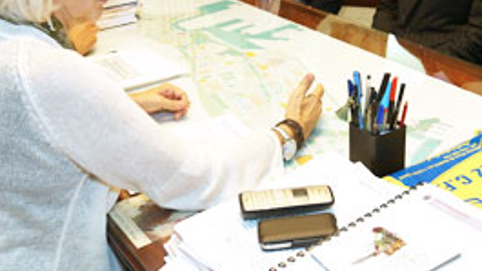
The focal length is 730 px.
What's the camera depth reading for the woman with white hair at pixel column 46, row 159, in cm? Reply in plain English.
Maybe 92.6 centimeters.
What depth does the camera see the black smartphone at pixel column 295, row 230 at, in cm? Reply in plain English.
Maybe 86.4 centimeters.
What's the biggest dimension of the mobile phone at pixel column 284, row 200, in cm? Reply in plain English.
11.6 centimeters, roughly.
